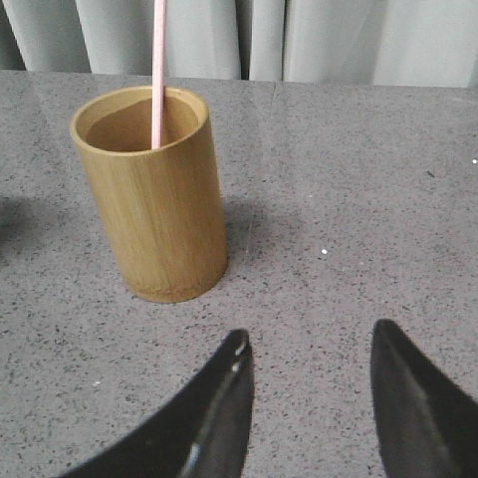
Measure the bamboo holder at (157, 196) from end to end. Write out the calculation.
True span ≈ 14.7 cm
Opposite edges: (127, 88), (200, 294)
Span in pixels = sqrt((200 - 127)^2 + (294 - 88)^2) = 219 px
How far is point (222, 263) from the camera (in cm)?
36.8
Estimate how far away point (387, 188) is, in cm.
46.2
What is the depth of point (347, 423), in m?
0.29
